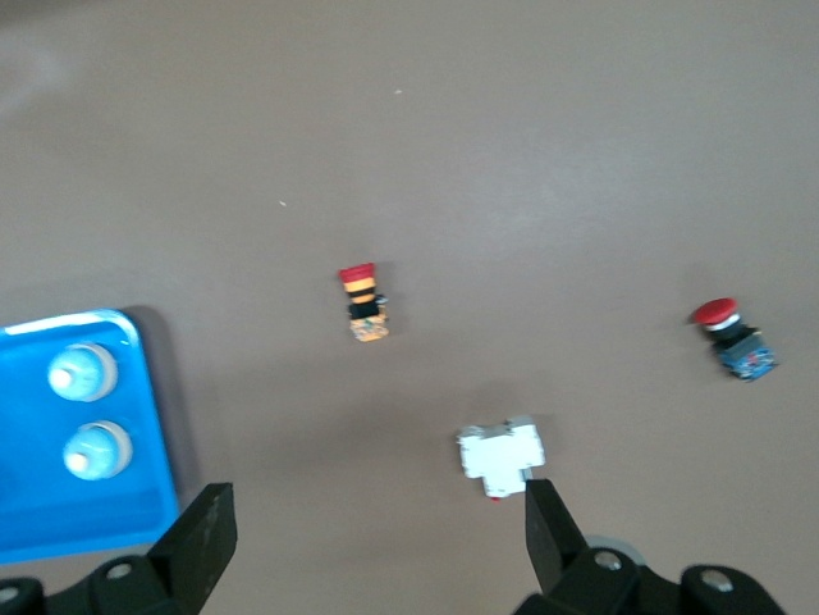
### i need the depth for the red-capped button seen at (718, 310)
47.2 cm

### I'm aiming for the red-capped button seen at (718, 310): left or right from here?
Right

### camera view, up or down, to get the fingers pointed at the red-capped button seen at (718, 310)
Up

